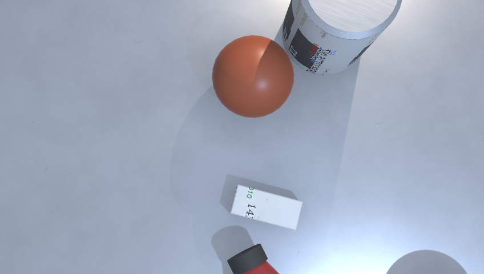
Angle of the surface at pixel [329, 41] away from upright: 0 deg
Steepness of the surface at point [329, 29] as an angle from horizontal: 45 deg
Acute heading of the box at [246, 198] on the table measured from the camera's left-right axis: 15 deg
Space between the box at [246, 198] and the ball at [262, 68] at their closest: 5.5 cm
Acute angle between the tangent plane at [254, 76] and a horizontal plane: 12 deg
